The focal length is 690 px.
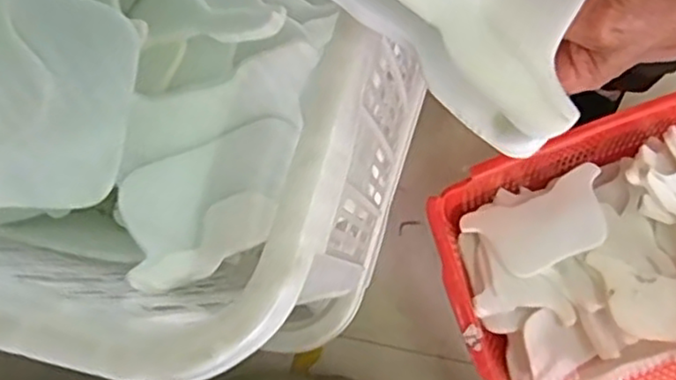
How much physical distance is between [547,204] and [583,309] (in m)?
0.180

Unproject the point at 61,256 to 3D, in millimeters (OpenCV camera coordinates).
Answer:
(-253, 60, 735)

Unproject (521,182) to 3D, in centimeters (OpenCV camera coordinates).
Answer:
(31.9, -1.1, 116.0)

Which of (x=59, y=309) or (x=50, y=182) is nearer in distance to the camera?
(x=59, y=309)

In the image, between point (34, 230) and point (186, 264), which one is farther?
point (34, 230)

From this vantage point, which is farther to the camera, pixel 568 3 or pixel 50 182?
pixel 50 182

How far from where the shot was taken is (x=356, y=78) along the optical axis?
456 millimetres

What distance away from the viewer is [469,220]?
3.660 feet

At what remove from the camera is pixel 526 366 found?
1098 mm

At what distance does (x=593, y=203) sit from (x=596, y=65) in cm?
76.5

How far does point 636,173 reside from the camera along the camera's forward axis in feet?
3.428

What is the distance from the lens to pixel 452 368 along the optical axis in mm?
1197

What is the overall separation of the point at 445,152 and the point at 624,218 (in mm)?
346

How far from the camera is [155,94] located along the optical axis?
74.1cm

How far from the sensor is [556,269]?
106.4 cm

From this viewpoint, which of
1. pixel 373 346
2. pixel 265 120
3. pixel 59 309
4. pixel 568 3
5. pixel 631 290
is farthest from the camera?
pixel 373 346

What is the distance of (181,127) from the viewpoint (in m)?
0.740

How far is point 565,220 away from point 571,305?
135mm

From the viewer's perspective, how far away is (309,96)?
2.533ft

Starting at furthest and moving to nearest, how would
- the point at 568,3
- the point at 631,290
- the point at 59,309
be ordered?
the point at 631,290
the point at 59,309
the point at 568,3

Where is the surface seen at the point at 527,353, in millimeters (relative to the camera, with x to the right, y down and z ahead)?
(306, 262, 1088)

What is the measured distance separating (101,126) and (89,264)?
5.41 inches

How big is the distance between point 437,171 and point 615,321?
417 millimetres
